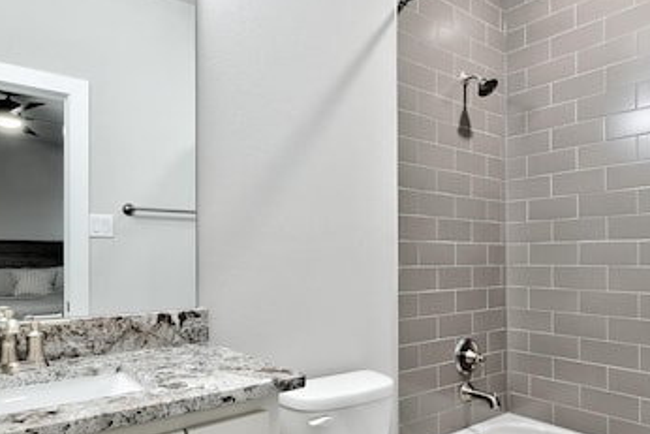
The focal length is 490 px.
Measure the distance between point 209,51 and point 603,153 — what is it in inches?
65.0

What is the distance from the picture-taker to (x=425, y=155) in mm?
2156

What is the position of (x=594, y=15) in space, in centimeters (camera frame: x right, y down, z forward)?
(119, -87, 218)

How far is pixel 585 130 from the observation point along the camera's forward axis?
7.13 ft

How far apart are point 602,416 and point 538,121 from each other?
137 cm

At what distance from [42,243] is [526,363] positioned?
2.09 metres

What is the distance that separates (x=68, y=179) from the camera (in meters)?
1.38

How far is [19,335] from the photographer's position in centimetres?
120

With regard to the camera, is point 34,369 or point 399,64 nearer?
point 34,369

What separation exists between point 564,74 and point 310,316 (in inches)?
63.6

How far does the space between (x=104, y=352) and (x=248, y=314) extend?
17.4 inches

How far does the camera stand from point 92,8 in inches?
57.3

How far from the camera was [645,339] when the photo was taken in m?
1.91

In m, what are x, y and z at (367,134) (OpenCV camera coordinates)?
(0.17, -0.31, 1.95)

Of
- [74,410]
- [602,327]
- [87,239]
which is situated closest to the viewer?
[74,410]

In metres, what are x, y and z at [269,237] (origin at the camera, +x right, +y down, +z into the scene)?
(-0.18, 0.07, 1.67)

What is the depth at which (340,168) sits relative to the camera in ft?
6.11

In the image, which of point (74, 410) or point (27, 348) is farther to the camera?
point (27, 348)

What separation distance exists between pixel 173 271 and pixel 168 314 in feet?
0.43

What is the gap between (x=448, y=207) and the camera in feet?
7.28

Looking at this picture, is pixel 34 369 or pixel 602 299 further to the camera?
pixel 602 299

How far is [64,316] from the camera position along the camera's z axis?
1.30m

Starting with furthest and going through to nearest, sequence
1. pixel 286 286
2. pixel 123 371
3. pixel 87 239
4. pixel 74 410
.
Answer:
pixel 286 286 > pixel 87 239 > pixel 123 371 > pixel 74 410
